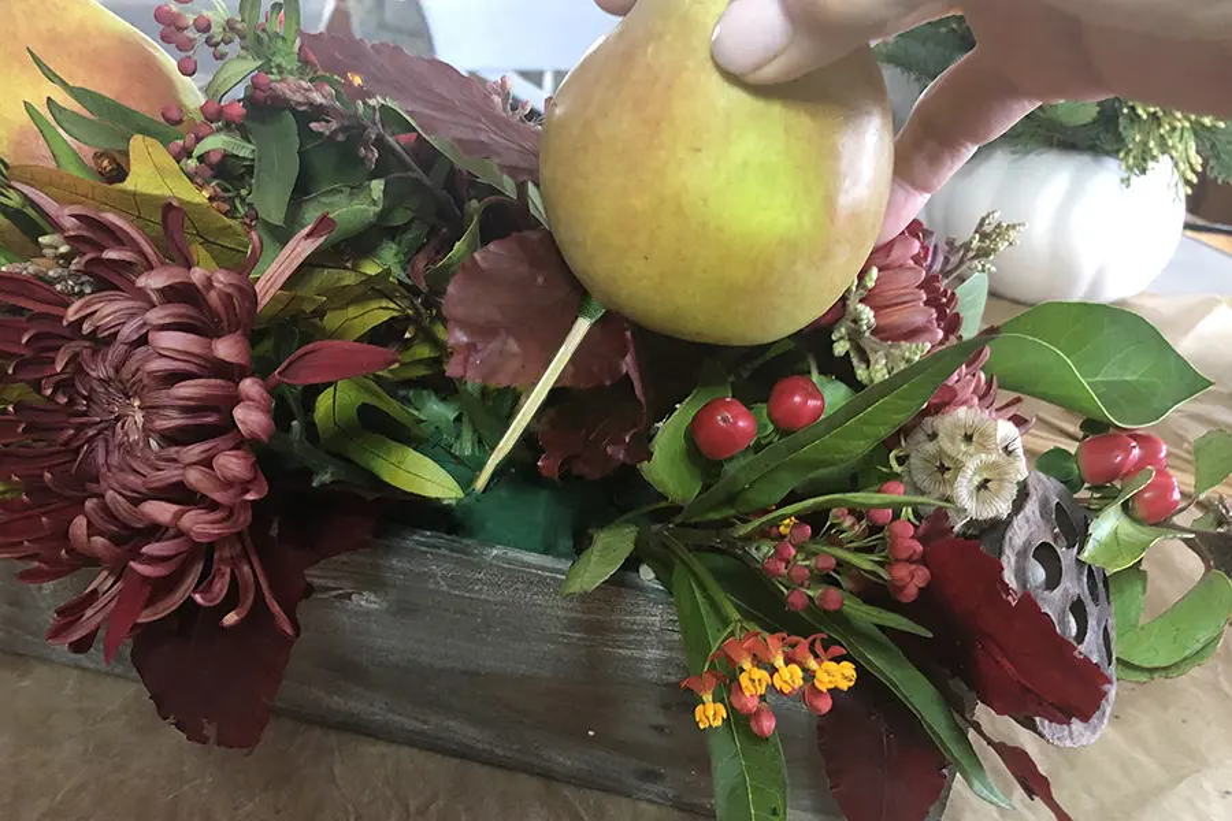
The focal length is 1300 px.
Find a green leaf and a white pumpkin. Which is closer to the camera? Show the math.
Green leaf: at (869, 660), depth: about 32.9 cm
White pumpkin: at (1067, 223), depth: about 70.4 cm
Compare the depths: 32.9 < 70.4
Answer: green leaf
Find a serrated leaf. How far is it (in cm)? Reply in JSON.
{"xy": [830, 438], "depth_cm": 32.1}
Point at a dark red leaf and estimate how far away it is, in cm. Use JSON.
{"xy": [253, 647], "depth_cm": 34.4}
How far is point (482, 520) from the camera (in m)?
0.40
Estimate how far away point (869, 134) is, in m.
0.31
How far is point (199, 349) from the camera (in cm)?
30.2
